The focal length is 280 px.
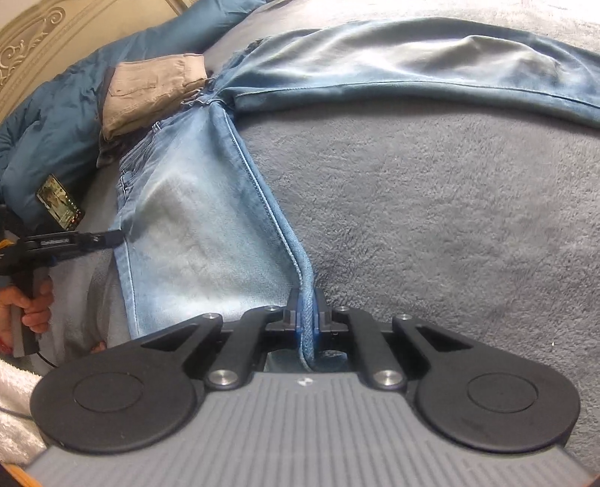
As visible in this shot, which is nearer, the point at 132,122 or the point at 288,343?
the point at 288,343

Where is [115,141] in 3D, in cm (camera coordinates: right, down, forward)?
(-43.0, -21.7, 50.4)

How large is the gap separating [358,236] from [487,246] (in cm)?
7.9

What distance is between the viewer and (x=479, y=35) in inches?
7.80

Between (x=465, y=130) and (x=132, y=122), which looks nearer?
(x=465, y=130)

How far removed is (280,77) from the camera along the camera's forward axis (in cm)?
30.5

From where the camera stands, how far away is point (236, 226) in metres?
0.218

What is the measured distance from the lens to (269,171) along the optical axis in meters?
0.240

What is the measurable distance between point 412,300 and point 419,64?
218mm

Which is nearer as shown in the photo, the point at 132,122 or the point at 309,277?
the point at 309,277

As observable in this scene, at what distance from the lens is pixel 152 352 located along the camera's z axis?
0.065m

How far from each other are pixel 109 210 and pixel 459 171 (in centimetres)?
53.0

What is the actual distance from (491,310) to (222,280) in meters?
0.164

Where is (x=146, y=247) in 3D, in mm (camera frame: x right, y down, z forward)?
(-173, 11, 272)

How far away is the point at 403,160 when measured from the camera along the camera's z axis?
0.180m

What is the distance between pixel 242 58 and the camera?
0.423m

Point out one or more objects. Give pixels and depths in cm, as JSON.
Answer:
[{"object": "grey blanket", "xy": [431, 209], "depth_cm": 15.5}]

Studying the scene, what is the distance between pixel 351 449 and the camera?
0.128 feet
